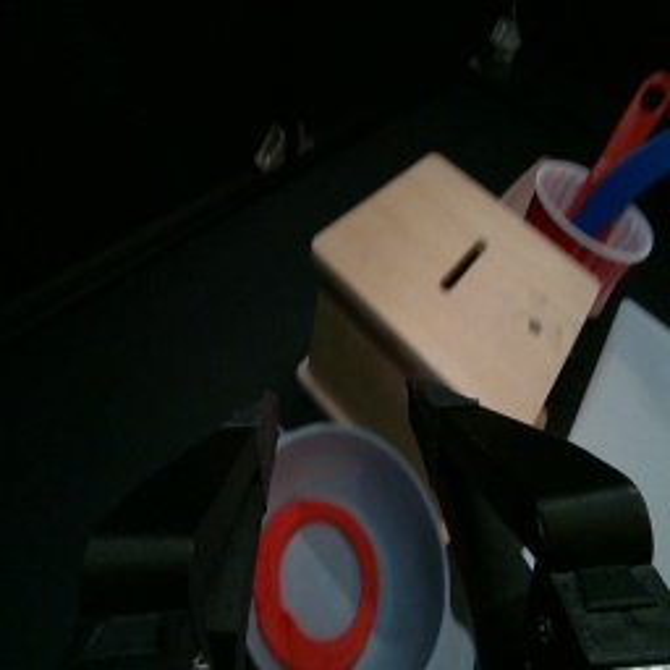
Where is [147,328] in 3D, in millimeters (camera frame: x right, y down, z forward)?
(-169, -5, 368)

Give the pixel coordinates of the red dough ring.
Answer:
(268, 571)

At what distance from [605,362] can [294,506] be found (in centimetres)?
28.2

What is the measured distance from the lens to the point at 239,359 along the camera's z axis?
36.3 cm

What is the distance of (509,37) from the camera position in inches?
29.63

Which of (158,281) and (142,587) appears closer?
(142,587)

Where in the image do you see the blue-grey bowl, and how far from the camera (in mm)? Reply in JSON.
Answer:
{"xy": [396, 524], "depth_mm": 274}

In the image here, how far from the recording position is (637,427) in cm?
32.2

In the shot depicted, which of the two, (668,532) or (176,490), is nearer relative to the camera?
(176,490)

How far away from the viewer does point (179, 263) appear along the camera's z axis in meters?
0.412

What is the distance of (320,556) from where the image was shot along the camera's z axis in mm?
274

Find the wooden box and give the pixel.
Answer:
(446,289)

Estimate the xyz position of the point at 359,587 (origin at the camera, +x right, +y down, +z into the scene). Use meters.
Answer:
(0.016, 0.124, 0.268)

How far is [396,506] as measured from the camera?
0.898 ft

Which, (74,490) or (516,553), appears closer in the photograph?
(516,553)

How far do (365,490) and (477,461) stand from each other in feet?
0.654

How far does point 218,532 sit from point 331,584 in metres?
0.205

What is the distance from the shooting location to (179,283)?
398 millimetres

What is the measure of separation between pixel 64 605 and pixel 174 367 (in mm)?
147

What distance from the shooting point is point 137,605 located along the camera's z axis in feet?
0.226
